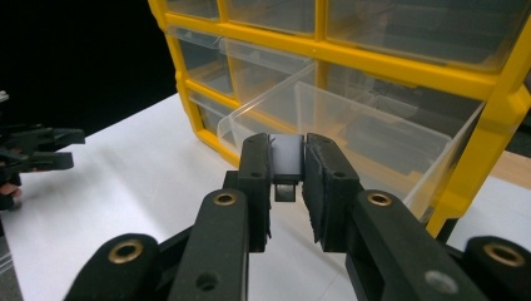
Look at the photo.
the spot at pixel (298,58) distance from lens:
0.226 m
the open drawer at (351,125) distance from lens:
0.190 m
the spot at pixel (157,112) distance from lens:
0.582 m
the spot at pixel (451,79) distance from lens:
0.154 m
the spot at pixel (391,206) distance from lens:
0.068 m
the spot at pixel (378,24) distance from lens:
0.175 m
